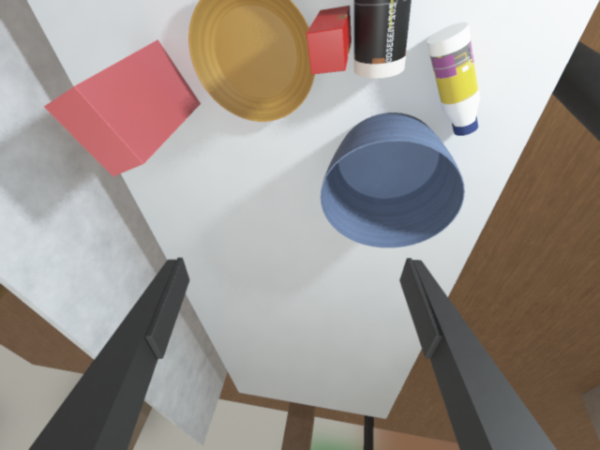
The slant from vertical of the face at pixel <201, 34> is 56 degrees.
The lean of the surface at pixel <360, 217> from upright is 9 degrees.
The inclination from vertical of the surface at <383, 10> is 87 degrees.
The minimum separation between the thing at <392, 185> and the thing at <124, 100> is 21 cm.
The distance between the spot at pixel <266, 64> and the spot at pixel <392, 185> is 27 cm.
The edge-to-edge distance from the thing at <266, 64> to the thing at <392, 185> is 8 cm.
